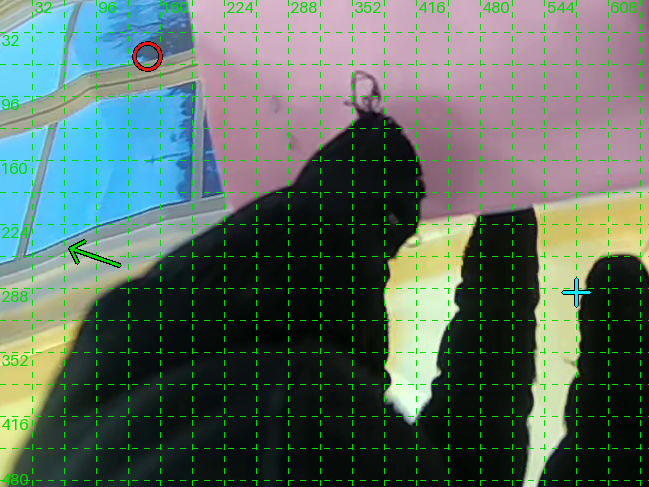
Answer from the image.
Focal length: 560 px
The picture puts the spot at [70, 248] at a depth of 647 mm.
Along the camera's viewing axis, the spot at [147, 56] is 813 mm out.
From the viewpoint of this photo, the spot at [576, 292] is 479 mm away.
